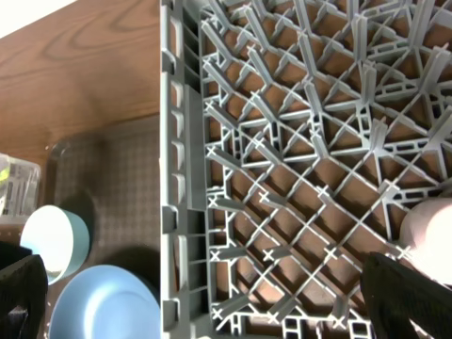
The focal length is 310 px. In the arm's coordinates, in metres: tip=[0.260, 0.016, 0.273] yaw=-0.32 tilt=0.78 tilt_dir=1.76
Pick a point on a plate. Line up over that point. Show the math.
Plate: at (107, 305)
Where the gripper would land: (317, 251)
Gap right in the picture ≈ -0.296 m
Gap up in the picture ≈ -0.082 m
Picture right, in the arm's axes = (cos(yaw), sin(yaw)) = (cos(-0.32), sin(-0.32)) = (0.949, -0.315)
Picture up, in the arm's axes = (-sin(yaw), cos(yaw)) = (0.315, 0.949)
Move = gap right * picture right + gap up * picture up = -0.296 * (0.949, -0.315) + (-0.082) * (0.315, 0.949) = (-0.307, 0.015) m
Target = tip + move = (0.260, 0.016) + (-0.307, 0.015) = (-0.047, 0.031) m
Length of the move = sqrt((-0.307)^2 + 0.015^2) = 0.307 m
Lined up before the move (within 0.02 m)? 0.307 >= 0.02, so no
